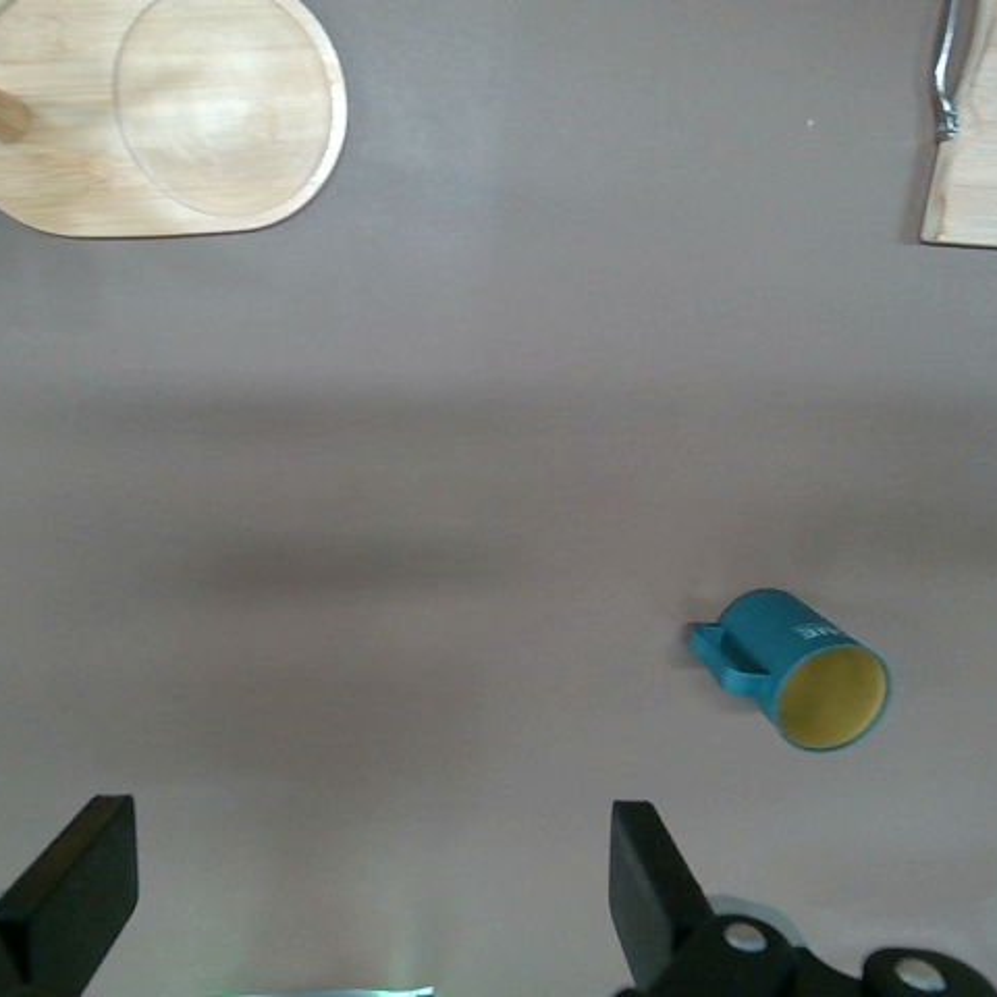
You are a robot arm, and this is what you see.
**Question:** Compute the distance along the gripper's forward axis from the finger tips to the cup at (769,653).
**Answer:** About 360 mm

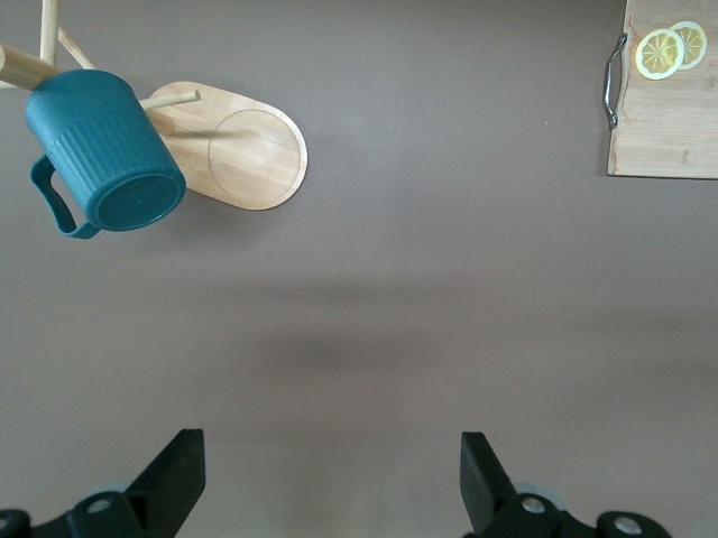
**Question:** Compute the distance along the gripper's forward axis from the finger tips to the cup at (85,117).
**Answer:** About 169 mm

